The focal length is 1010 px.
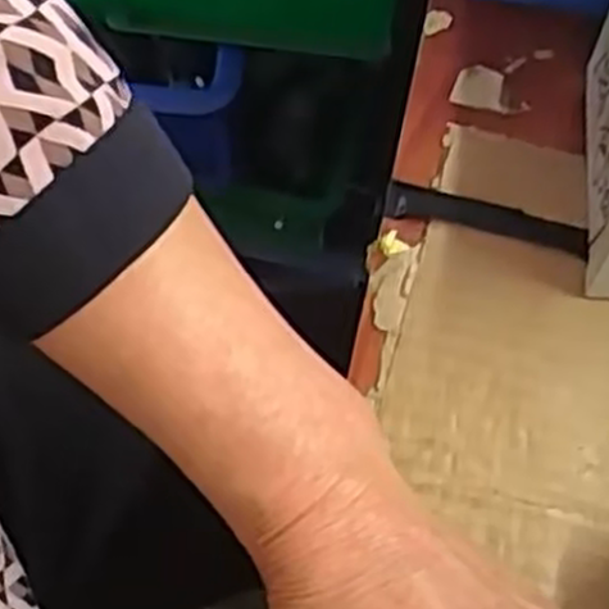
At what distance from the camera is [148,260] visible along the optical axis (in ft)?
0.858

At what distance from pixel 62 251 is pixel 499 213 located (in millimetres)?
165

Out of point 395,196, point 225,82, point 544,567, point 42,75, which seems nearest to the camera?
point 42,75

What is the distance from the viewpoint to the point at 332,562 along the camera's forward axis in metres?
0.263

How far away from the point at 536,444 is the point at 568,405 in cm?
1.7

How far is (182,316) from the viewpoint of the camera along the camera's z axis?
26.4cm

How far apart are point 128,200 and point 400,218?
12.4cm

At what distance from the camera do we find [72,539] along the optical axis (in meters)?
0.436

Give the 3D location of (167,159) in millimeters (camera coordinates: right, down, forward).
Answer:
(-37, -39, 282)

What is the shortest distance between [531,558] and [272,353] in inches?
4.41

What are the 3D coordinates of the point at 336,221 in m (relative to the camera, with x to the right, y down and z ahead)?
(0.024, -0.061, 0.761)

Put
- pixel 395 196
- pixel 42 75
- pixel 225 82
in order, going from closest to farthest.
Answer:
pixel 42 75 → pixel 395 196 → pixel 225 82

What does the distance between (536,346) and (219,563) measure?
18.2 cm

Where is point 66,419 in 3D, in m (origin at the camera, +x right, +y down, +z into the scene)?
(-0.098, 0.048, 0.414)

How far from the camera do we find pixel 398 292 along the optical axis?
1.146ft

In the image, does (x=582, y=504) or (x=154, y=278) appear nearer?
(x=154, y=278)

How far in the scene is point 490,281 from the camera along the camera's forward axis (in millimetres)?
351

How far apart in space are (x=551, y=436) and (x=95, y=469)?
0.646 ft

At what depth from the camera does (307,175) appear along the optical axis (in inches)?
30.07

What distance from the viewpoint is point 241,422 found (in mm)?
267

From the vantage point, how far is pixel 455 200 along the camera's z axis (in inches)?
14.12

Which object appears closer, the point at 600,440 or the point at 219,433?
the point at 219,433
